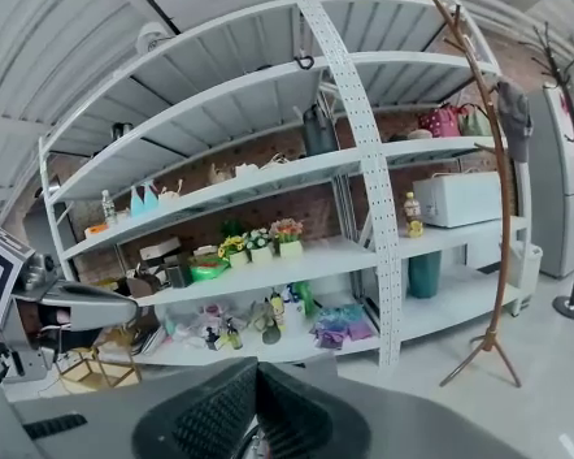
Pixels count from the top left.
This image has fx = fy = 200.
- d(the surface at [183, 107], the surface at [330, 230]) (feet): 3.8
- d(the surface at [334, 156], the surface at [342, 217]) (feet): 2.1
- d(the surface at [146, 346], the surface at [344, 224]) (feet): 5.2
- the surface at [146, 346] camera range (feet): 3.1
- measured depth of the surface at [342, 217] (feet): 4.4
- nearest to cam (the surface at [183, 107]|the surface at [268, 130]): surface at [183, 107]
